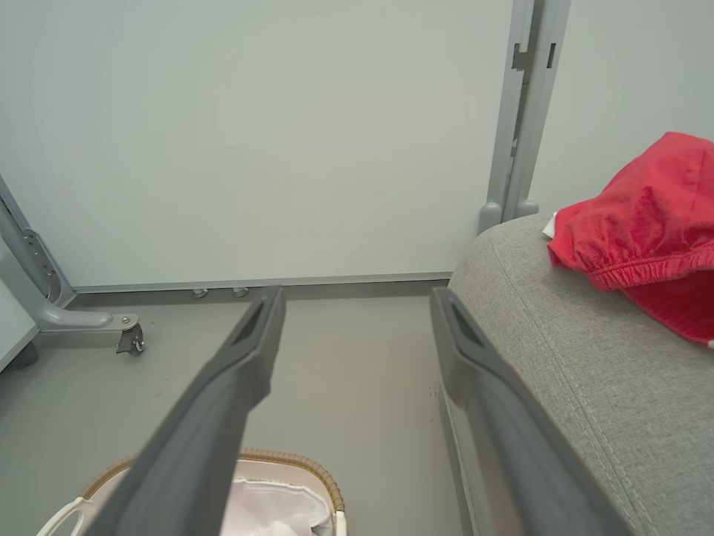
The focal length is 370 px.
1. For this image, is the camera closer to the surface at x=164, y=352 or not, when compared with the surface at x=445, y=510? Return a boolean.
False
2. I want to know how far the surface at x=503, y=88 is from the camera. (Unit: cm)
60 cm
3. Does the surface at x=289, y=412 lie beyond 100 cm of the camera? Return a boolean.
False
4. Work out whether the surface at x=669, y=365 or the surface at x=446, y=239 is the more distant one.
The surface at x=446, y=239
